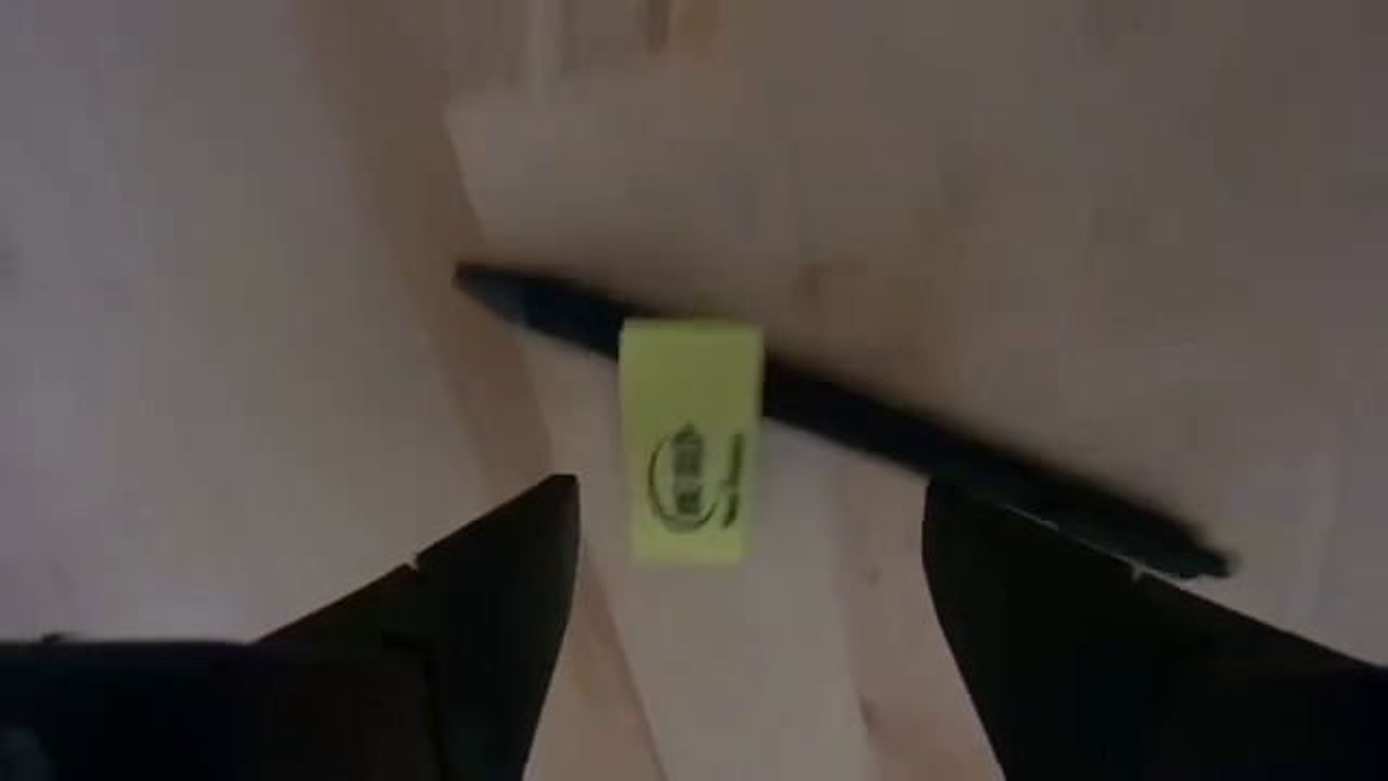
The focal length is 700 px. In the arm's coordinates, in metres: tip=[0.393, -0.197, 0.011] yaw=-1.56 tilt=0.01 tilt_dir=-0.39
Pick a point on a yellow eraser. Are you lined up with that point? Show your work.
Yellow eraser: pixel (692, 443)
Spot straight below the gripper: (757, 482)
Gap right in the picture ≈ -0.011 m
Gap up in the picture ≈ 0.008 m
Picture right, in the arm's axes = (cos(yaw), sin(yaw)) = (cos(-1.56), sin(-1.56)) = (0.011, -1.000)
Picture up, in the arm's axes = (-sin(yaw), cos(yaw)) = (1.000, 0.011)
Move = gap right × picture right + gap up × picture up = -0.011 × (0.011, -1.000) + 0.008 × (1.000, 0.011) = (0.008, 0.011) m
Target = tip + move = (0.393, -0.197) + (0.008, 0.011) = (0.401, -0.186) m
Distance to move = √(0.008² + 0.011²) = 0.014 m
Lined up (within 0.02 m)? 0.014 < 0.02, so yes
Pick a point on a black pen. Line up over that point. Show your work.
Black pen: pixel (870, 424)
Spot straight below the gripper: (757, 482)
Gap right in the picture ≈ 0.020 m
Gap up in the picture ≈ 0.009 m
Picture right, in the arm's axes = (cos(yaw), sin(yaw)) = (cos(-1.56), sin(-1.56)) = (0.011, -1.000)
Picture up, in the arm's axes = (-sin(yaw), cos(yaw)) = (1.000, 0.011)
Move = gap right × picture right + gap up × picture up = 0.020 × (0.011, -1.000) + 0.009 × (1.000, 0.011) = (0.009, -0.020) m
Target = tip + move = (0.393, -0.197) + (0.009, -0.020) = (0.402, -0.217) m
Distance to move = √(0.009² + (-0.020)²) = 0.022 m
Lined up before the move (within 0.02 m)? 0.022 ≥ 0.02, so no
